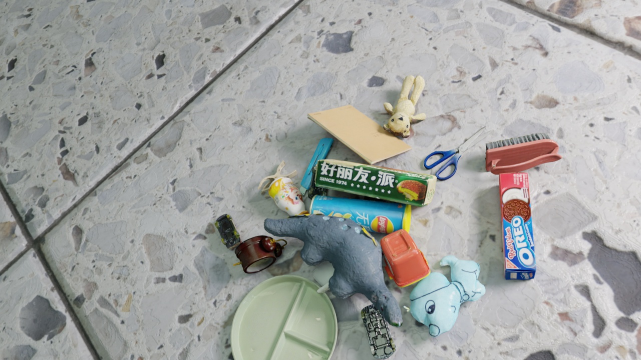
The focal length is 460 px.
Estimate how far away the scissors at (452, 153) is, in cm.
103.6
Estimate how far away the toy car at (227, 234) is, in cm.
108.0
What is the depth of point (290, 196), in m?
1.028
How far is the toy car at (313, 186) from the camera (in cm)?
107.2
